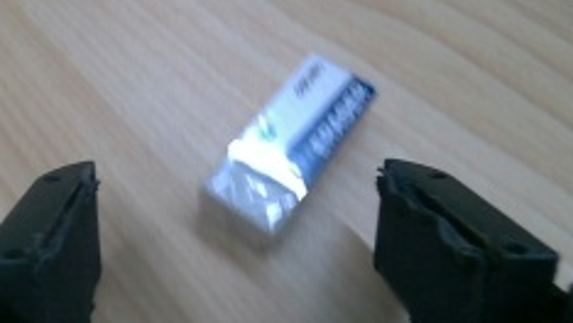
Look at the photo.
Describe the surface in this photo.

Light wood-grain surface

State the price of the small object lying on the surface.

Can't tell from the photo

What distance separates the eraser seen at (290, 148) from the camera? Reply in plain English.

The eraser seen at (290, 148) sits about 109 mm away.

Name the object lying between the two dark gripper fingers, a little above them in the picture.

An eraser, in a wrapper

